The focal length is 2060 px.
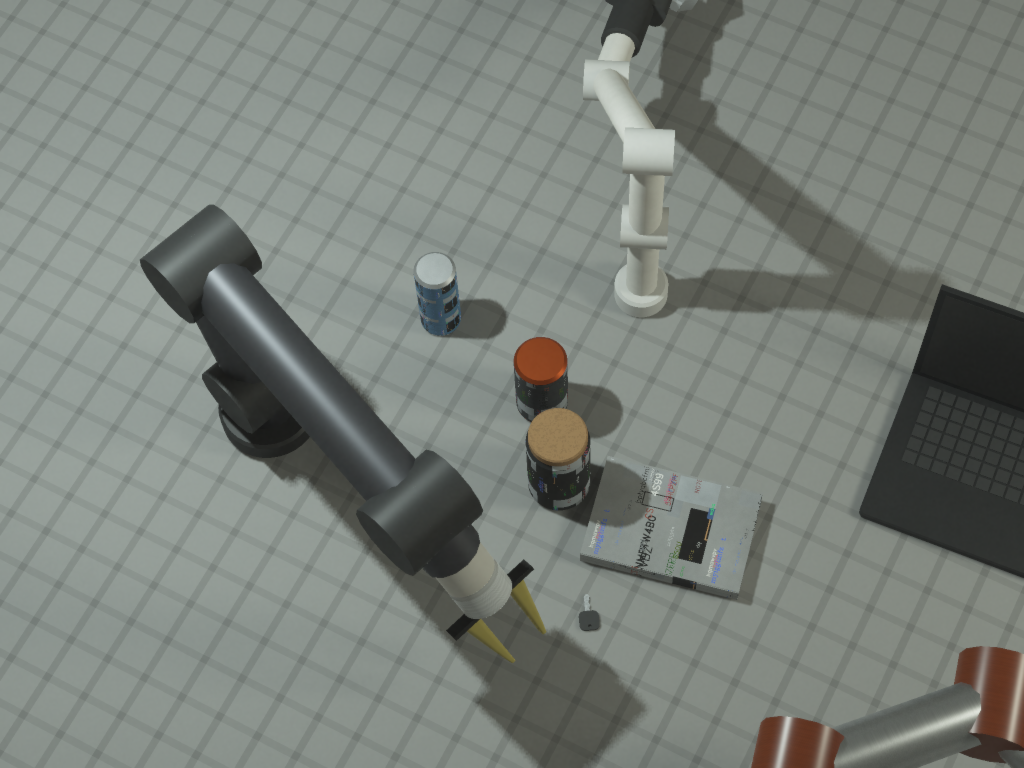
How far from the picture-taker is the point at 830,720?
243.8 cm

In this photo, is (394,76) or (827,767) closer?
(827,767)

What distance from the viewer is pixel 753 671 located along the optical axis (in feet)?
8.093

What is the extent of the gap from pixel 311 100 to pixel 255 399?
21.33 inches

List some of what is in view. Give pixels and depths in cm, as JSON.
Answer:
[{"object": "key", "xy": [588, 617], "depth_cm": 249.9}, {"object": "book", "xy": [671, 527], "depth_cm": 252.6}]

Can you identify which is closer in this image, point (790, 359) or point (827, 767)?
point (827, 767)

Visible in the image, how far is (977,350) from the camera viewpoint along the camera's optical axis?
252.5 centimetres

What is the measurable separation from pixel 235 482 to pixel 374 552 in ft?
0.664

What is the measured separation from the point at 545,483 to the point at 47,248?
30.36 inches

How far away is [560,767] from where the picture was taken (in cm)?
242.3

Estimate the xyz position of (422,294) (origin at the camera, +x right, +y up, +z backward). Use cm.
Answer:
(-11.2, 11.2, -258.4)

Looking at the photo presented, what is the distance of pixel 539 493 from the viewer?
2.532m

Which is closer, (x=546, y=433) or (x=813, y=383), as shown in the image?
(x=546, y=433)

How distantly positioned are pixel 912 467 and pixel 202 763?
3.076 feet

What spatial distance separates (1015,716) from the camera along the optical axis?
2.132m

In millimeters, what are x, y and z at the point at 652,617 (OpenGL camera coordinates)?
(170, -283, -2500)

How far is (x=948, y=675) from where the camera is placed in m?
2.457

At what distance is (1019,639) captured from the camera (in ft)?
8.118
